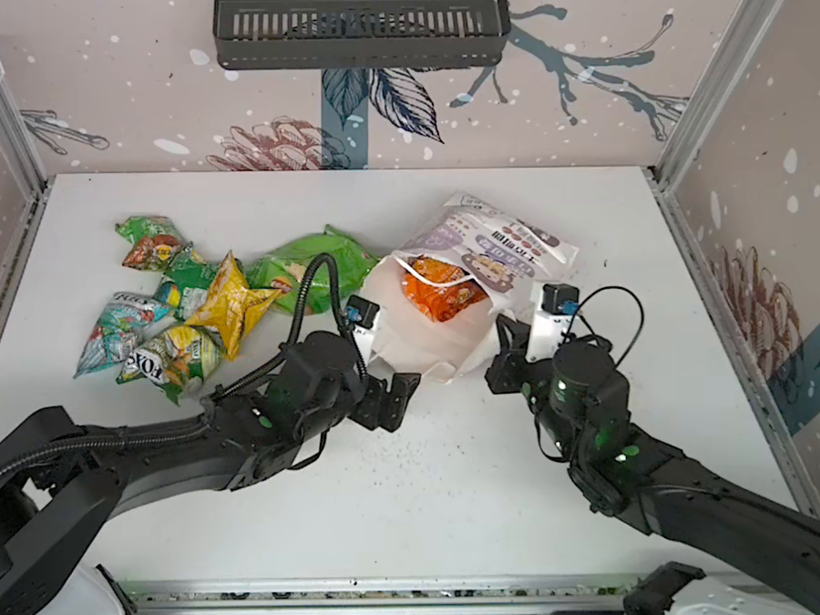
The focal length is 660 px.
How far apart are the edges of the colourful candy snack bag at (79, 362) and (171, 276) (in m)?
0.181
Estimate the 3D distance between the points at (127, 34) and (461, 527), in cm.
87.5
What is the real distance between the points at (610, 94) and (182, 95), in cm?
73.8
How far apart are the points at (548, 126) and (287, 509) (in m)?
0.797
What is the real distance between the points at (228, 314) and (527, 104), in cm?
64.2
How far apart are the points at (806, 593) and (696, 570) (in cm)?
20.0
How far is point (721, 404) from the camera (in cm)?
94.0
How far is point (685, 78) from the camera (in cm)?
111.7
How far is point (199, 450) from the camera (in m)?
0.563
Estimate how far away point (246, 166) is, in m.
1.260
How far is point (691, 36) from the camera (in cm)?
105.5
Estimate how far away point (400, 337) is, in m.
0.969
